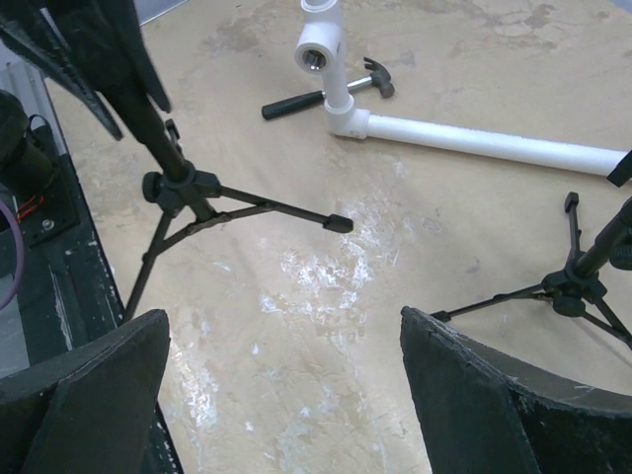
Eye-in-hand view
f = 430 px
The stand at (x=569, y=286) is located 11.4 inches from the end effector's fingertips.
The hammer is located 17.7 inches from the end effector's fingertips.
